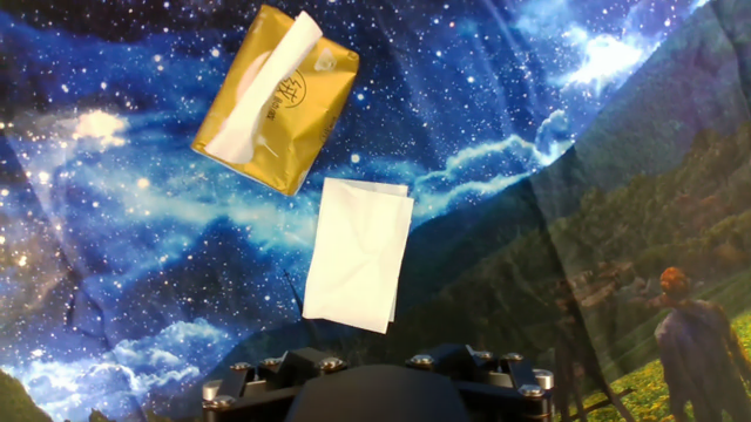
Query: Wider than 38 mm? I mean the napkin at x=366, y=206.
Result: yes
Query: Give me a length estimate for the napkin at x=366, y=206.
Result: 135 mm
